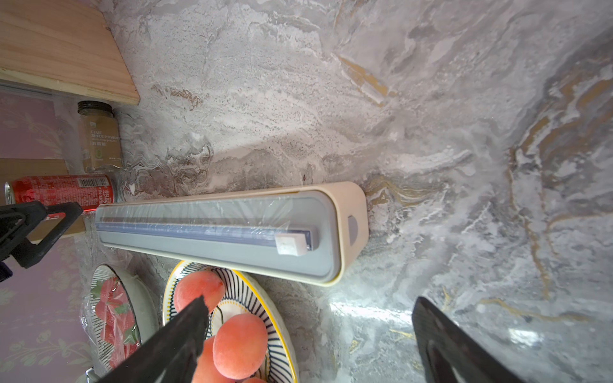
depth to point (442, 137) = 5.4in
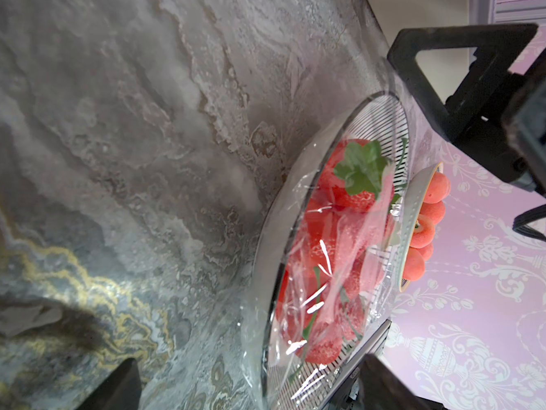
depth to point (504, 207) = 26.3in
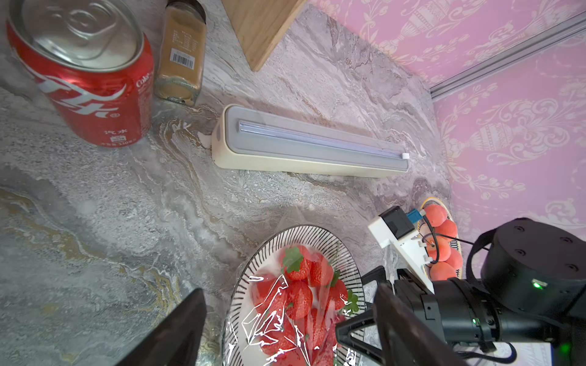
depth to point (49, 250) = 6.6in
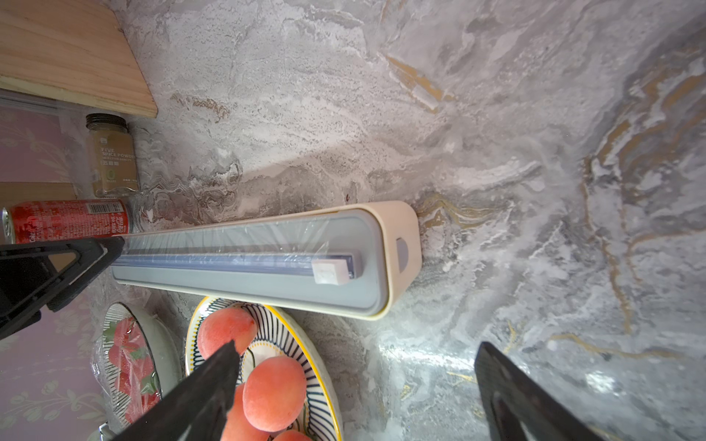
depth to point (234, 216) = 10.4in
